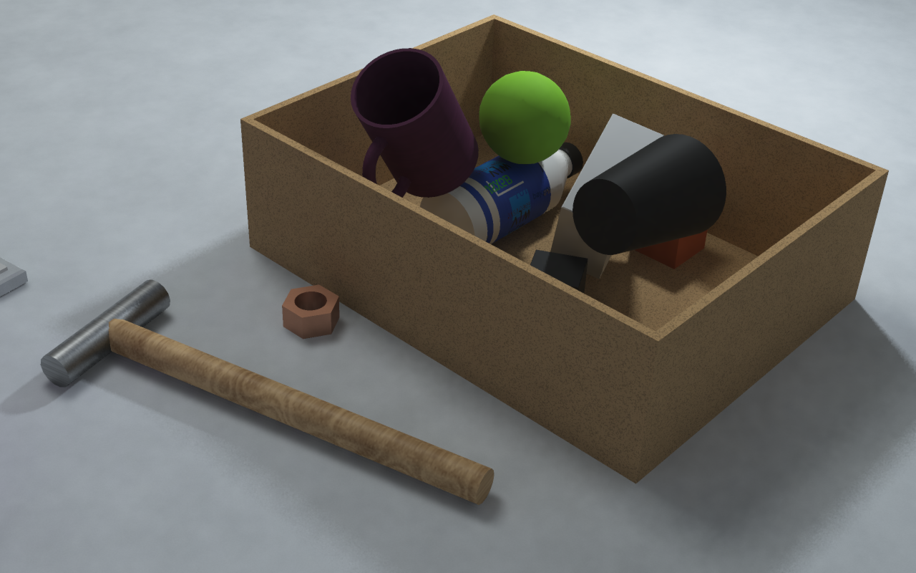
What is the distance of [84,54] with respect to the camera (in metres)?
1.350

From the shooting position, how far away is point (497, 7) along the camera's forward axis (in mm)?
1490

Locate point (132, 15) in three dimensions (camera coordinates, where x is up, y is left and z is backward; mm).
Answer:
(308, 371, -1437)

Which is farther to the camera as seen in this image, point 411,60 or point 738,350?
point 411,60

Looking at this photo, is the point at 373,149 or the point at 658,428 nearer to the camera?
the point at 658,428

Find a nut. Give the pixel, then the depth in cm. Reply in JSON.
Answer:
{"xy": [310, 311], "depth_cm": 95.2}

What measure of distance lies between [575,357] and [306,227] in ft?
0.877

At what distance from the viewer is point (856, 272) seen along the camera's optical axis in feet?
3.284

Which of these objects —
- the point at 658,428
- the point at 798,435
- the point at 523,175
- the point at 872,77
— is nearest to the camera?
the point at 658,428

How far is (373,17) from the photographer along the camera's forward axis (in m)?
1.454

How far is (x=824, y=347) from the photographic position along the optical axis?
97.1cm

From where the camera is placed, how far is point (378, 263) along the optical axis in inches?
37.05

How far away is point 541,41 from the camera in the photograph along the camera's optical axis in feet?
3.727

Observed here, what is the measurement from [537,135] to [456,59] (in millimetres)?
175

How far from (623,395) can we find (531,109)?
0.288 m

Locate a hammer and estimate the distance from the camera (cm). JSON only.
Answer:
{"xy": [256, 393], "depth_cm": 87.1}

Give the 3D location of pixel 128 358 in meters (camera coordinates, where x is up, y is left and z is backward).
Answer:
(-0.053, 0.243, -0.932)

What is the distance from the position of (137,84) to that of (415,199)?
0.362 metres

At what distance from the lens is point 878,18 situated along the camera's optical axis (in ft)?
4.926
